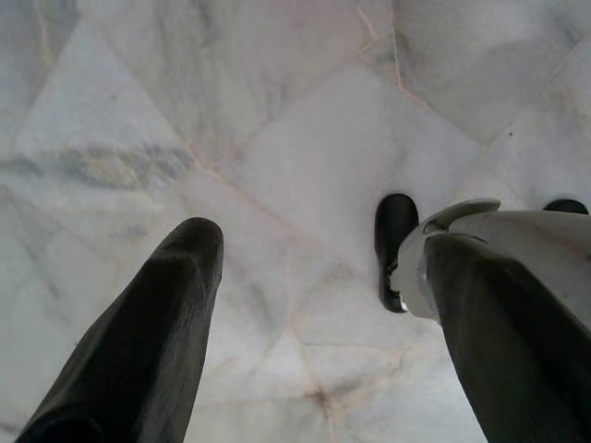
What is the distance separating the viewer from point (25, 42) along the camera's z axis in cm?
68.0

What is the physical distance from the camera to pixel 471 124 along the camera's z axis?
59.3 centimetres

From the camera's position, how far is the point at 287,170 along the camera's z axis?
63.1 cm

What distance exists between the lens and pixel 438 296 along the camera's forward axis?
0.320ft

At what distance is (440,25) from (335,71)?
178 mm

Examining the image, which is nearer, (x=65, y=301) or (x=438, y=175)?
(x=438, y=175)

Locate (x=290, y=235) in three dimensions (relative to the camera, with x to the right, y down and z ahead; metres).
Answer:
(-0.012, 0.027, 0.639)

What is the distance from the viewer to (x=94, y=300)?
2.313ft

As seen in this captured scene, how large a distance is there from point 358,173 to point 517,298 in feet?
1.83

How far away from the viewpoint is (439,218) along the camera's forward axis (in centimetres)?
49.5

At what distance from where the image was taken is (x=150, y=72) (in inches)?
25.66

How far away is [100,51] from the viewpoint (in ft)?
2.17

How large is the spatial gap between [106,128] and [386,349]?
0.62 m

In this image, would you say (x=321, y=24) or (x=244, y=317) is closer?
(x=321, y=24)

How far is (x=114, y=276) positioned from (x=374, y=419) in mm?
533

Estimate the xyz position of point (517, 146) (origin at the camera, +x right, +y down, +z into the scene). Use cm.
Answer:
(34.7, -11.6, 58.9)

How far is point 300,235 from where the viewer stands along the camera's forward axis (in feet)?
2.09

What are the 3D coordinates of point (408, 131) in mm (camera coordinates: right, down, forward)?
(179, -142, 604)

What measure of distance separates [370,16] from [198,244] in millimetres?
624

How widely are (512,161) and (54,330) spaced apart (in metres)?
0.88

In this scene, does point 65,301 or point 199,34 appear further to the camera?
point 65,301
